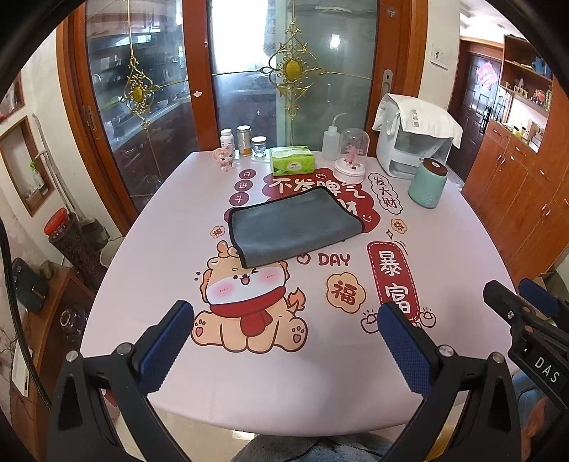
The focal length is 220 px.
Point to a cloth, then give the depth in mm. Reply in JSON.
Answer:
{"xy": [430, 118], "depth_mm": 506}

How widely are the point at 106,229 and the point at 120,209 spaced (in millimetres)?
288

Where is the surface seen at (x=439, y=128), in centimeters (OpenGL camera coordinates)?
(51.0, 36.9, -50.7)

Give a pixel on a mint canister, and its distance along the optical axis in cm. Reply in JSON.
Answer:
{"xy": [427, 183], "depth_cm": 53.9}

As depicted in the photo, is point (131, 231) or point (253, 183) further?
point (253, 183)

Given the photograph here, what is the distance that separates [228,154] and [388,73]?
0.67 metres

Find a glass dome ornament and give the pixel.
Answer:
[350, 156]

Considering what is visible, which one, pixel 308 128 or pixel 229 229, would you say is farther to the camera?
pixel 308 128

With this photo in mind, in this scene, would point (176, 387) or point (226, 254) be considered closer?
point (176, 387)

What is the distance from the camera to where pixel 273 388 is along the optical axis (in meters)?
0.29

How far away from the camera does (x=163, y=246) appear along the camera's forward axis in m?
0.48

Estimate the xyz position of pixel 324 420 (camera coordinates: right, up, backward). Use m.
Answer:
(0.064, -0.278, -0.251)

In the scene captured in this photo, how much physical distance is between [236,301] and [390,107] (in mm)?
745

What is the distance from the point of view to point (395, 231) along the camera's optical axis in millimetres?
522

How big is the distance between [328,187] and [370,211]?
0.501ft

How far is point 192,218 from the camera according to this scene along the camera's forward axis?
1.807 ft

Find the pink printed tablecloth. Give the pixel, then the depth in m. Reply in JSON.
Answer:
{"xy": [270, 376], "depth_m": 0.303}

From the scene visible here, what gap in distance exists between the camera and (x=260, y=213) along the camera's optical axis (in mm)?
542

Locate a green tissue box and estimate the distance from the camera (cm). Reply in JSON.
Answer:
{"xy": [291, 160], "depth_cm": 64.4}

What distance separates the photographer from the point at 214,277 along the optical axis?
1.411 feet

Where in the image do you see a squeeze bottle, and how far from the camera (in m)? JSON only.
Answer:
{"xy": [332, 138], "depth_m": 0.701}

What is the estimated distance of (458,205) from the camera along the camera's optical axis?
61.6cm

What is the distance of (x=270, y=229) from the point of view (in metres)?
0.50
